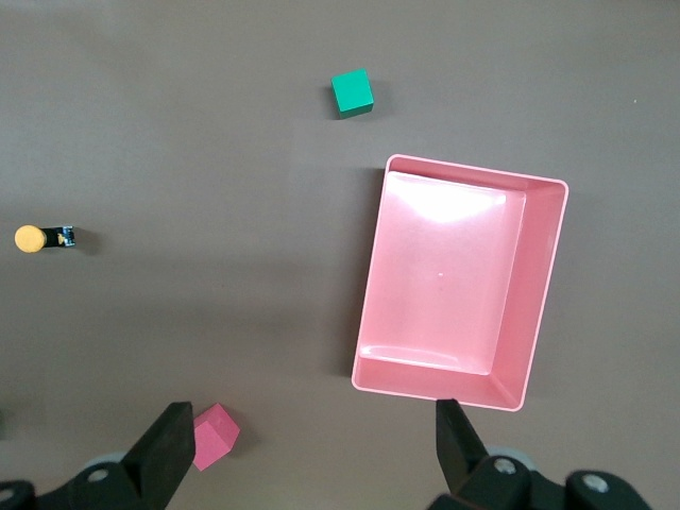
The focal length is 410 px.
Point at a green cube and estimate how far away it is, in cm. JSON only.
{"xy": [352, 92], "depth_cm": 56.4}
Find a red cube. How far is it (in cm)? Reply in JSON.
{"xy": [217, 435], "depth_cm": 60.5}
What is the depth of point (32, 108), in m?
0.611
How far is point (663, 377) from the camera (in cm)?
66.0
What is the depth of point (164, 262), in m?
0.640
